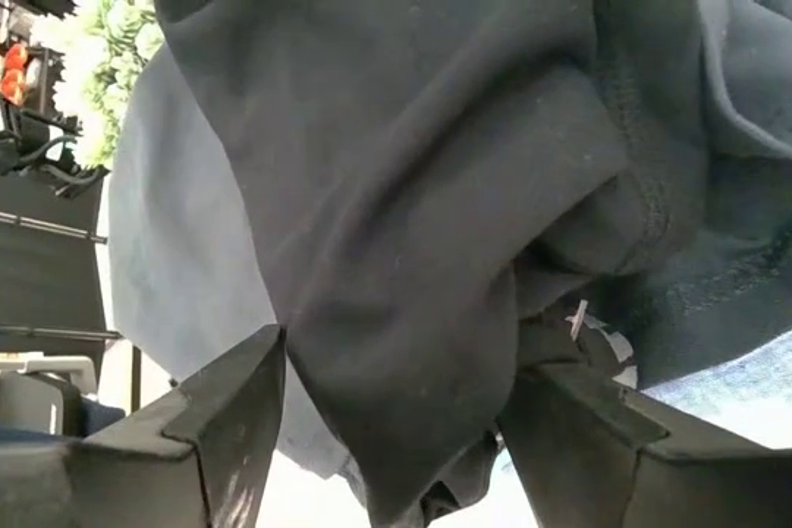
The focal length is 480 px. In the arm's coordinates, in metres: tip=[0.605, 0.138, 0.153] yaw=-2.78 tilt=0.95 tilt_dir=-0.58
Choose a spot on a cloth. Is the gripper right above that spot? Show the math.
Cloth: at (380, 383)
Going straight down, the gripper lands at: (386, 347)
Gap right in the picture: about 0.007 m
Gap up in the picture: about -0.010 m
Picture right, in the arm's axes = (cos(yaw), sin(yaw)) = (cos(-2.78), sin(-2.78)) = (-0.935, -0.354)
Picture up, in the arm's axes = (-sin(yaw), cos(yaw)) = (0.354, -0.935)
Move = gap right * picture right + gap up * picture up = 0.007 * (-0.935, -0.354) + (-0.010) * (0.354, -0.935) = (-0.010, 0.007) m
New position = tip + move = (0.605, 0.138) + (-0.010, 0.007) = (0.595, 0.145) m
Length of the move = sqrt((-0.010)^2 + 0.007^2) = 0.012 m
Lined up (within 0.02 m)? 0.012 < 0.02, so yes
